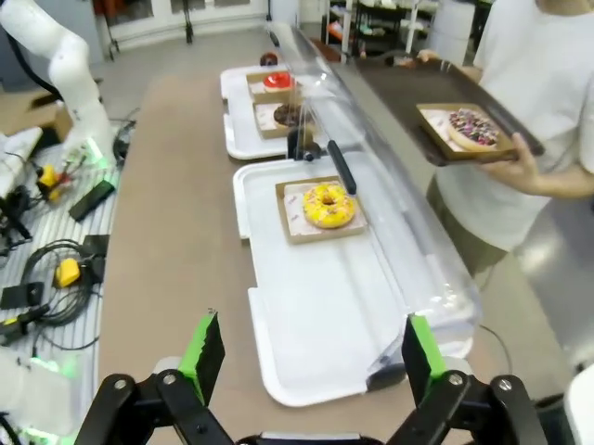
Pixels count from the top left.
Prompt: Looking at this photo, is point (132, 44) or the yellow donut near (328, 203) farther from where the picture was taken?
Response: point (132, 44)

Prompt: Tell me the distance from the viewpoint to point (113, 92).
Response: about 263.1 cm

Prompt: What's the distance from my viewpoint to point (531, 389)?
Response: about 117.5 cm

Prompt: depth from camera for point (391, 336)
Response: about 46.1 cm

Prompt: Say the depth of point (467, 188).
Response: about 72.3 cm

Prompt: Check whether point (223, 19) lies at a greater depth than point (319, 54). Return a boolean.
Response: true

